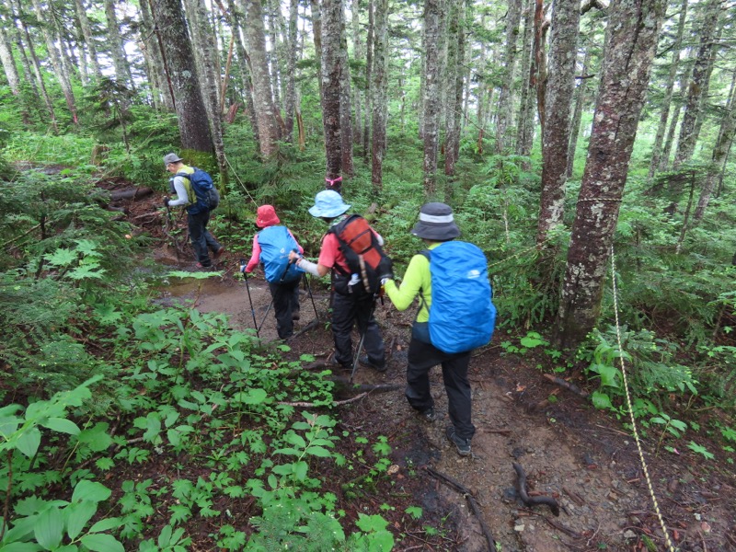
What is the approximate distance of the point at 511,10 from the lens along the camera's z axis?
58.0 feet

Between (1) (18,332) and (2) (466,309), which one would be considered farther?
(2) (466,309)

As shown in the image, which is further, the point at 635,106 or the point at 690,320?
the point at 690,320

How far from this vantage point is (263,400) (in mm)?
3432

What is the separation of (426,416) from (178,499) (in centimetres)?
266

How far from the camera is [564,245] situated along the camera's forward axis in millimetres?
5273

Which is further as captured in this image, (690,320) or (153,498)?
(690,320)

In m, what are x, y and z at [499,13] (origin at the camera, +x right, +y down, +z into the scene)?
(13.98, -28.02, 38.78)

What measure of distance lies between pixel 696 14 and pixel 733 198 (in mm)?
15711

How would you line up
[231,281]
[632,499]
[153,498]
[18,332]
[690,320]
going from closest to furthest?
[18,332]
[153,498]
[632,499]
[690,320]
[231,281]

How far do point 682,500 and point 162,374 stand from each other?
507 centimetres

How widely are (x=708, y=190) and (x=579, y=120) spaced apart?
1555 cm

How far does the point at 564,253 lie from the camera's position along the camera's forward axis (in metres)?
5.23

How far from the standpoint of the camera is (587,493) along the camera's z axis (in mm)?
3365

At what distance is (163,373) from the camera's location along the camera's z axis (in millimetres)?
3725

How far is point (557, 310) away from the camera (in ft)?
17.5

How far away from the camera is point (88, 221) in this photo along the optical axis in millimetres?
3549

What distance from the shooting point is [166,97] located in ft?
60.4

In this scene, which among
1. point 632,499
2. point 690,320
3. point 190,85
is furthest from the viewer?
point 190,85

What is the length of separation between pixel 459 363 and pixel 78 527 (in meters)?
3.07

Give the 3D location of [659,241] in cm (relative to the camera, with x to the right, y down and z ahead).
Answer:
(525, -62, 655)

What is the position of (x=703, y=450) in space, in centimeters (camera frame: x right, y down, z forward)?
(335, 174, 363)

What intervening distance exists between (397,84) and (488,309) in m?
46.8
